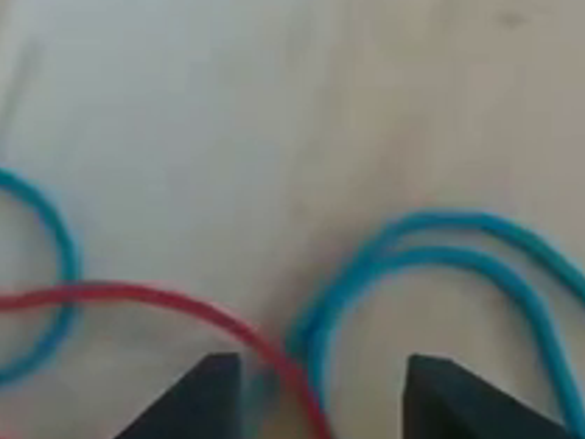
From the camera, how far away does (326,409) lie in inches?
4.60

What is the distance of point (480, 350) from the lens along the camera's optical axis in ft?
0.395

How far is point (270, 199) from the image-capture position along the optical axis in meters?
0.121

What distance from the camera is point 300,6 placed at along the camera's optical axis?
0.126m

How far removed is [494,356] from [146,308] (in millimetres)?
46

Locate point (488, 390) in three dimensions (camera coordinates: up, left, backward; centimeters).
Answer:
(-1.8, -2.0, -9.6)

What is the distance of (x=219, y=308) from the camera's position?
118 mm

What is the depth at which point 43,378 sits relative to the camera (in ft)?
0.373

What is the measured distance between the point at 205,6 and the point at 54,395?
55mm

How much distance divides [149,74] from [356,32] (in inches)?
1.13

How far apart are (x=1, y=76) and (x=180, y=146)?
26 mm

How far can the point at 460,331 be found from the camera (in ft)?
0.395

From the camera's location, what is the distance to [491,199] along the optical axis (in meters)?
0.124

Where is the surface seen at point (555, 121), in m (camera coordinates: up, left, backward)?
(0.013, -0.036, -0.127)

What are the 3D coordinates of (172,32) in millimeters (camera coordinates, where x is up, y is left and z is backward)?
(25, 16, -124)

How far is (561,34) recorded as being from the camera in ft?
0.425

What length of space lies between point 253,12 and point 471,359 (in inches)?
2.16
